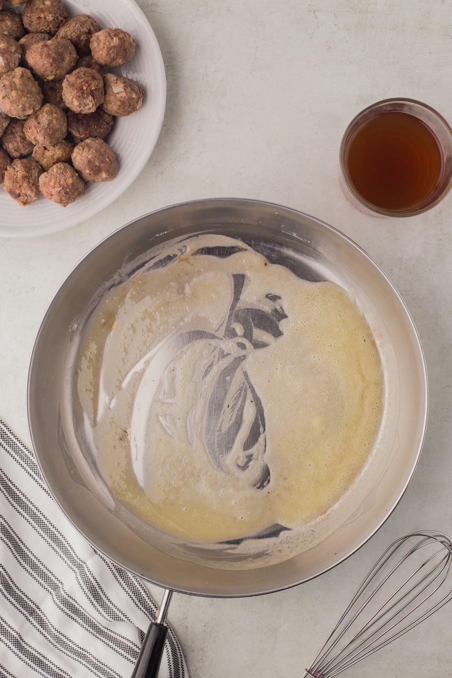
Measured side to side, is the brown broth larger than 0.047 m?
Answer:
Yep
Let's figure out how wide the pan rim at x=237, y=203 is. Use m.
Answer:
0.302
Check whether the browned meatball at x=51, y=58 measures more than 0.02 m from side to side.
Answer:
Yep
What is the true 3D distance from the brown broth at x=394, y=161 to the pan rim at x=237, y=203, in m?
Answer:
0.128
